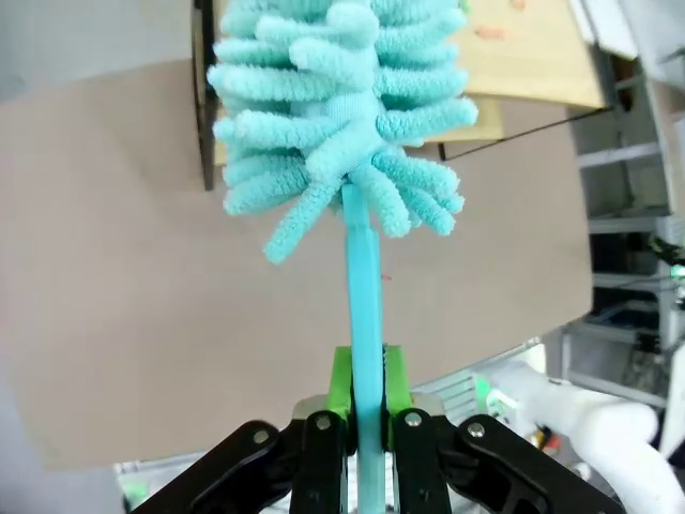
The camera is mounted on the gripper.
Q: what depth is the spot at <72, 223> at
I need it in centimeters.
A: 46.8 centimeters
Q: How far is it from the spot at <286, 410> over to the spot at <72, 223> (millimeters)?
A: 437 millimeters
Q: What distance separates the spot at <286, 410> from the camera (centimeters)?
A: 58.3 centimeters
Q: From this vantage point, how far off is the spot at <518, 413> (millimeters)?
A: 812 millimeters
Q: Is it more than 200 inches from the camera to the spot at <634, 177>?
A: No
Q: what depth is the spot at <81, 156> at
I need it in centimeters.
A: 46.7 centimeters
